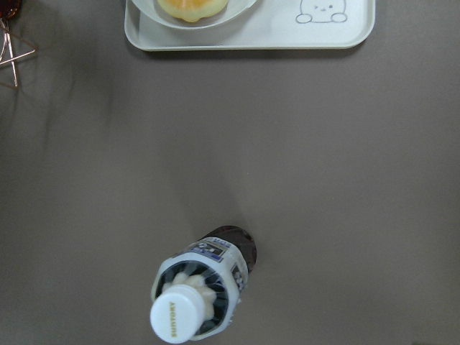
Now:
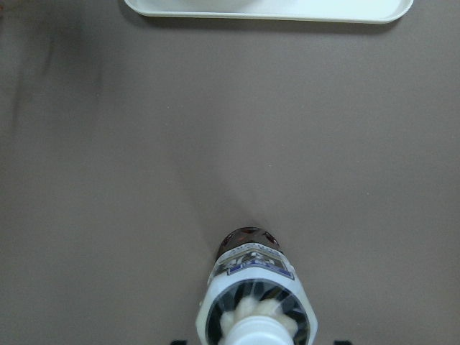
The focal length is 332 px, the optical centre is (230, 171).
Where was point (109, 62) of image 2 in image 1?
[118, 89]
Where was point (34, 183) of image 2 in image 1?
[60, 188]
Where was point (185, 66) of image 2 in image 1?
[178, 91]
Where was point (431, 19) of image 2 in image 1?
[391, 42]
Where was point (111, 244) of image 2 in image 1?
[119, 237]
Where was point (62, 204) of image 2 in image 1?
[81, 204]
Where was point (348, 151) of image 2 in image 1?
[314, 160]
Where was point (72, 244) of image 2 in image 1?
[89, 236]
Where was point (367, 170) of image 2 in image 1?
[331, 177]
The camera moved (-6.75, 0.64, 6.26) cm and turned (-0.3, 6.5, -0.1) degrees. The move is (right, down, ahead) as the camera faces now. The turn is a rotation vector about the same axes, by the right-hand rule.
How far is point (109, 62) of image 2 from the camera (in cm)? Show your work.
Match in image 1: (118, 89)
Lens distortion: small
Corrected for the turn = (118, 89) rotated by (0.3, -6.5, 0.1) degrees = (74, 83)
Disparity in x = 74 - 109 = -35 px
Pixels from centre = 74 - 230 = -156 px
Depth = (focal length * move right - pixels from centre * move ahead) / disparity = (332 * (-6.75) - (-156) * 6.26) / (-35) = (-2241 - (-976.56)) / (-35) = -1264.44 / (-35) = 36.1 cm
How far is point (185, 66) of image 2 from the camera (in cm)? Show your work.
Match in image 1: (178, 91)
Lens distortion: small
Corrected for the turn = (178, 91) rotated by (0.3, -6.5, 0.1) degrees = (139, 87)
Disparity in x = 139 - 185 = -46 px
Pixels from centre = 139 - 230 = -91 px
Depth = (focal length * move right - pixels from centre * move ahead) / disparity = (332 * (-6.75) - (-91) * 6.26) / (-46) = (-2241 - (-569.66)) / (-46) = -1671.34 / (-46) = 36.3 cm
